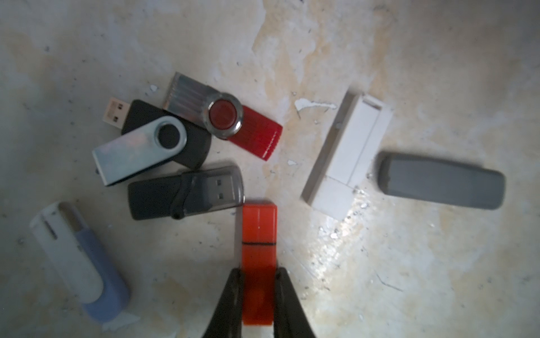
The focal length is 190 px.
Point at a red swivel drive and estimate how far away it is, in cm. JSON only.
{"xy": [248, 131], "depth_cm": 8.1}
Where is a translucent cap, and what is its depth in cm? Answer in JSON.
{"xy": [187, 193], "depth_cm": 8.2}
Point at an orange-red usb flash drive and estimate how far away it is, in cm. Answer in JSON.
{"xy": [259, 231], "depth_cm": 8.6}
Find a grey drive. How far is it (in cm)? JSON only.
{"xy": [440, 185], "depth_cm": 8.4}
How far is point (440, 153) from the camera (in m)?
0.09
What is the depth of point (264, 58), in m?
0.09
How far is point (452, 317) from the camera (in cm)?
9.4
